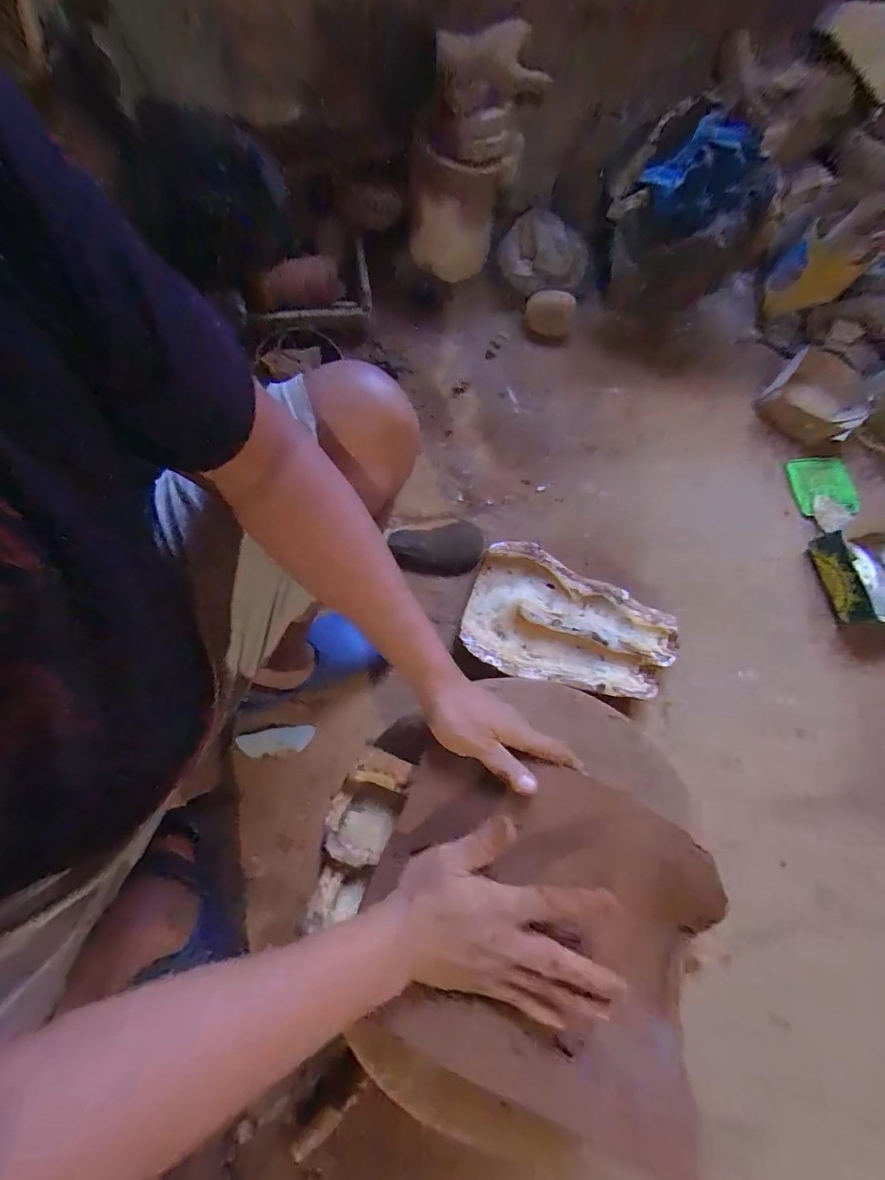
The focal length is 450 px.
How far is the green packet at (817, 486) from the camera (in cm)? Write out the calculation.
Edge pixels: (788, 488), (856, 488)
Real size ≈ 14.7 cm
Size in the image = 856 - 788 = 68 px
Depth = focal length · real size / size in the image = 450 · 14.7 / 68 = 97.3 cm
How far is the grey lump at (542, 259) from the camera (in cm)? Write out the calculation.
Edge pixels: (495, 253), (588, 253)
Real size ≈ 21.6 cm
Size in the image = 588 - 495 = 93 px
Depth = focal length · real size / size in the image = 450 · 21.6 / 93 = 104.5 cm
